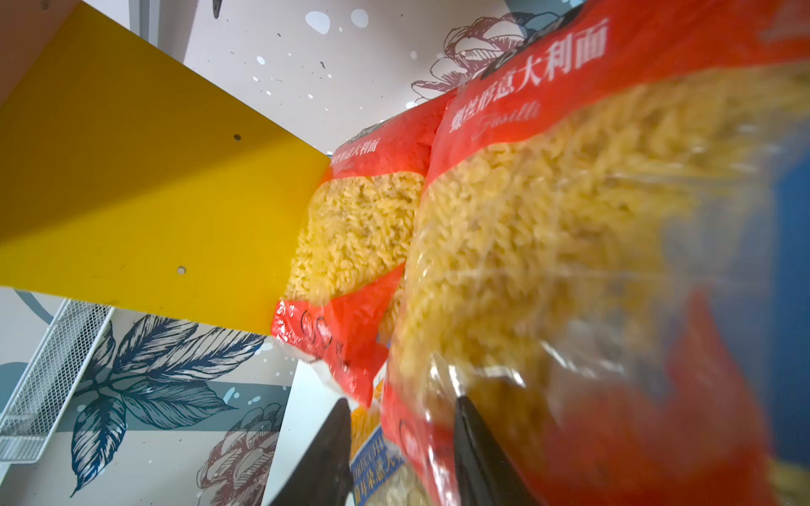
The separation between the fingertips and the red pasta bag at (338, 306) measures 0.096 metres.
